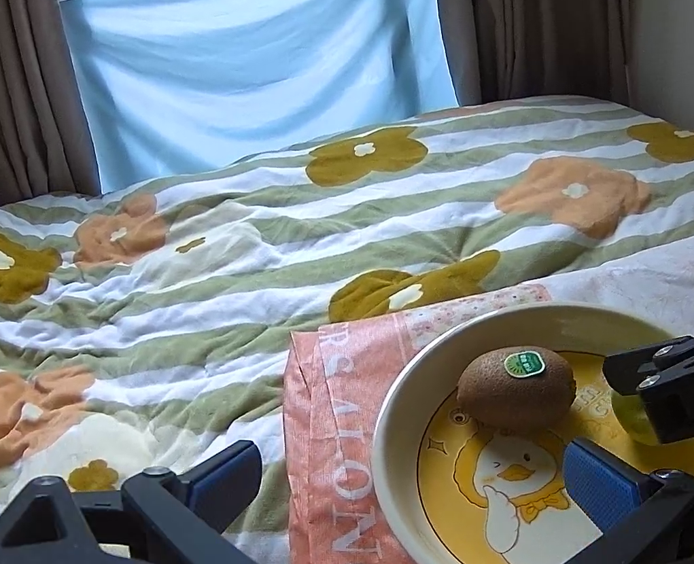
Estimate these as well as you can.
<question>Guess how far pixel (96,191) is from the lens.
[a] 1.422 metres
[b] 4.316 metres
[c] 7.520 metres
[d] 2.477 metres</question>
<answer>[a] 1.422 metres</answer>
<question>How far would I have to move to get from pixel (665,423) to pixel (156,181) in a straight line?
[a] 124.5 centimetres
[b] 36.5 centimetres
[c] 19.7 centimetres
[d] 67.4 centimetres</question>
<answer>[a] 124.5 centimetres</answer>
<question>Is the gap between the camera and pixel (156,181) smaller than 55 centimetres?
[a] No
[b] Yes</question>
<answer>[a] No</answer>
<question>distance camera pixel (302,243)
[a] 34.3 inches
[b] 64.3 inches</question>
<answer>[a] 34.3 inches</answer>
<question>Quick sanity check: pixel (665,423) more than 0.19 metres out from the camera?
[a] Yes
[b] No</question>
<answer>[b] No</answer>
